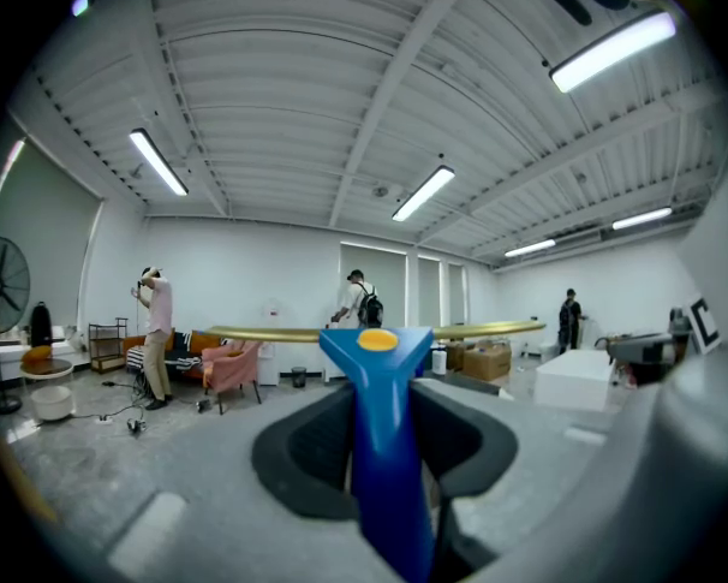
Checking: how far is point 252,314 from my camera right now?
about 110 inches
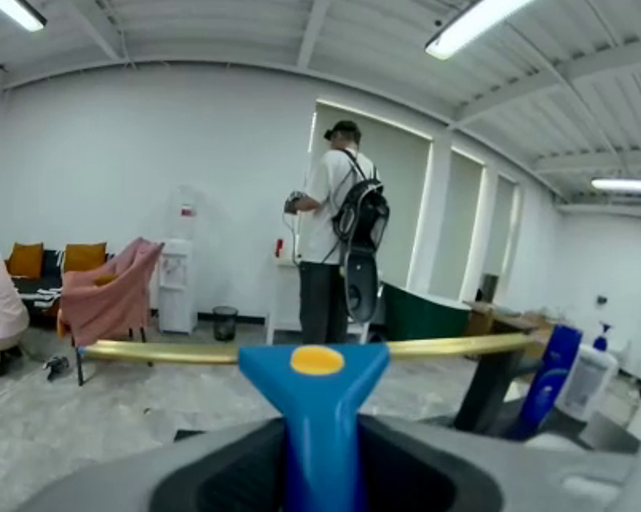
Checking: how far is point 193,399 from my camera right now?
about 45 inches
